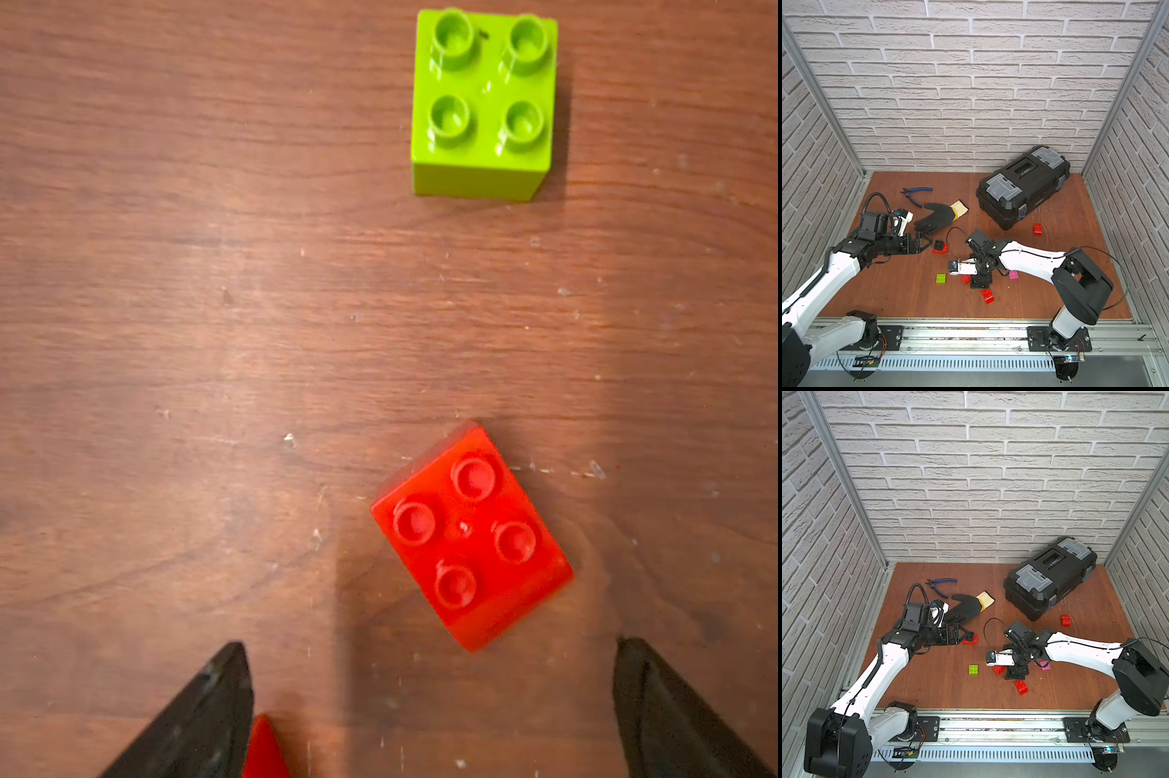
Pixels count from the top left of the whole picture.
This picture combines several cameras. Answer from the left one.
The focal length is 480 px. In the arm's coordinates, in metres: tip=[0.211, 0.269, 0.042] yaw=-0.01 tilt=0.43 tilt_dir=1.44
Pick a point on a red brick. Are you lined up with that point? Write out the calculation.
Red brick: at (470, 536)
Going straight down, the gripper lands at: (437, 631)
Error right in the image: about 0.008 m
Error up in the image: about 0.021 m
Image right, in the arm's axes = (cos(yaw), sin(yaw)) = (cos(-0.01), sin(-0.01)) = (1.000, -0.010)
Image up, in the arm's axes = (-sin(yaw), cos(yaw)) = (0.010, 1.000)
Move = error right * image right + error up * image up = 0.008 * (1.000, -0.010) + 0.021 * (0.010, 1.000) = (0.008, 0.021) m
Target = tip + move = (0.211, 0.269) + (0.008, 0.021) = (0.219, 0.290) m
Length of the move = sqrt(0.008^2 + 0.021^2) = 0.022 m
Lined up (within 0.02 m)? 0.022 >= 0.02, so no
